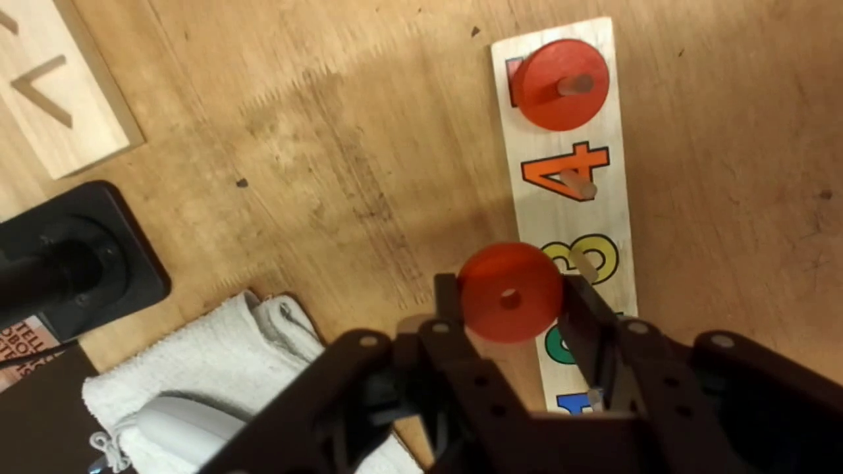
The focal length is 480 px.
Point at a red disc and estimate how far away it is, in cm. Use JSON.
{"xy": [510, 274], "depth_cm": 16.2}
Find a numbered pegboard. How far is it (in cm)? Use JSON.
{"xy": [567, 217], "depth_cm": 24.9}
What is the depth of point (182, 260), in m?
0.278
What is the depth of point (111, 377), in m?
0.292
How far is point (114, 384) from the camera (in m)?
0.292
